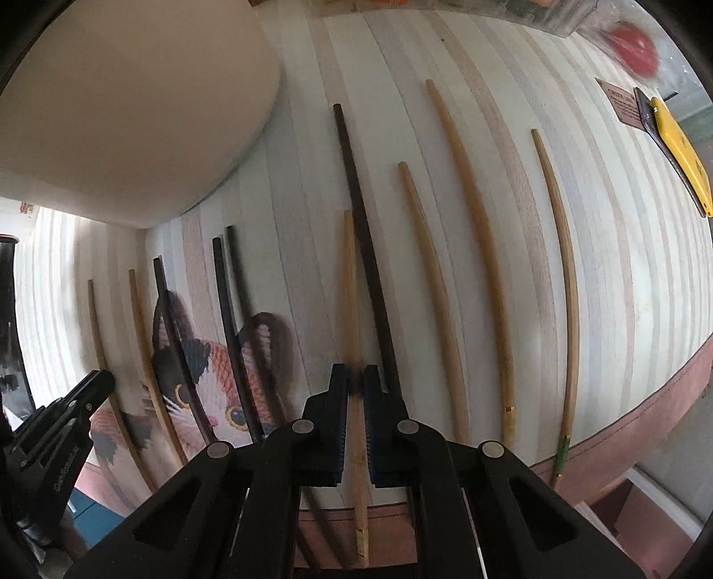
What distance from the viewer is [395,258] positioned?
0.12 m

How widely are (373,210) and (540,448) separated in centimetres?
16.4

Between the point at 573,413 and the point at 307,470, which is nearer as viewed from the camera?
the point at 307,470

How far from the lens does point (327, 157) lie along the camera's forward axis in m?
0.12

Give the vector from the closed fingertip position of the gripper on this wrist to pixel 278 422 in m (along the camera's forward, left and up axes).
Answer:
(0.000, 0.042, -0.026)

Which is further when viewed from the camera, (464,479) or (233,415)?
(233,415)

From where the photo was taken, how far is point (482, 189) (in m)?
0.12

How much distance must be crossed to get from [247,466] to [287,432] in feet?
0.06

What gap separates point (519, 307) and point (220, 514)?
0.14 m

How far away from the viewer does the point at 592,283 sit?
4.45 inches

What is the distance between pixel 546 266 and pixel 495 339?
47mm

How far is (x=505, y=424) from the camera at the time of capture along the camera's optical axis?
0.393ft

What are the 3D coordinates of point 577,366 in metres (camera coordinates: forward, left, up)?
(0.116, -0.126, -0.036)

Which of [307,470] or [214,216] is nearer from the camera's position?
[307,470]

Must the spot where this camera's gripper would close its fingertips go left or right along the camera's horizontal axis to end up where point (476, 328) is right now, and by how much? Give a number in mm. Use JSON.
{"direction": "right", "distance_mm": 55}

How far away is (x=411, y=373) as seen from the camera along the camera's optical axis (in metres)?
0.12

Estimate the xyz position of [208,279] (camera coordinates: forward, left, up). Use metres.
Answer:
(0.128, 0.077, 0.012)

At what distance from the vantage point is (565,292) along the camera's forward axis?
0.377 ft

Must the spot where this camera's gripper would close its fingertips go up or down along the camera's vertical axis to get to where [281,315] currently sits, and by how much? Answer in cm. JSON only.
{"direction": "up", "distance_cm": 3.1}

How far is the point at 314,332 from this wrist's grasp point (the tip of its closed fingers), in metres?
0.03

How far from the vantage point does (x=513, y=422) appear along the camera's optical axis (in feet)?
0.39

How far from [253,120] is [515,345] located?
18.3 cm

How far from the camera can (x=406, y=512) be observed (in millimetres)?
128

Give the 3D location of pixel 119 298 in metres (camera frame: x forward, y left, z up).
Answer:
(0.133, 0.158, 0.003)

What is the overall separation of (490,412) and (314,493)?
4.28 inches
